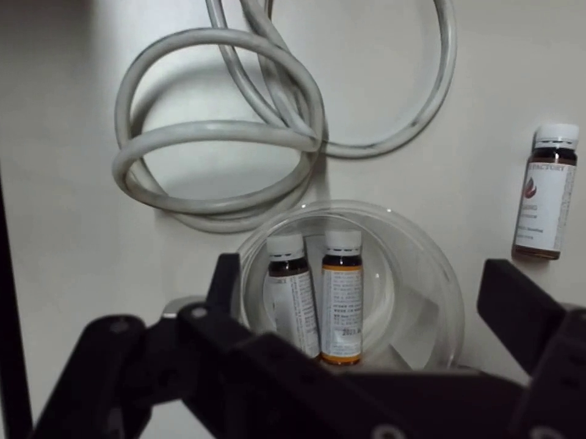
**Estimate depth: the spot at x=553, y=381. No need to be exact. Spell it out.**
nine centimetres

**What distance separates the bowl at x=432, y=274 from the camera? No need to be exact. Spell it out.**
twenty-eight centimetres

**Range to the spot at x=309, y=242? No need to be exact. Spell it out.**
twenty-eight centimetres

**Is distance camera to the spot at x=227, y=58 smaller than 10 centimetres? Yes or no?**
no

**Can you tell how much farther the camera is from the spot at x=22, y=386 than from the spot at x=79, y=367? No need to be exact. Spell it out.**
eighteen centimetres

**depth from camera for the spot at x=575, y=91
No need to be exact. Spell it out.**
twenty-eight centimetres

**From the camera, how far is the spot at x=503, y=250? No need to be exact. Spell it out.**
twenty-eight centimetres

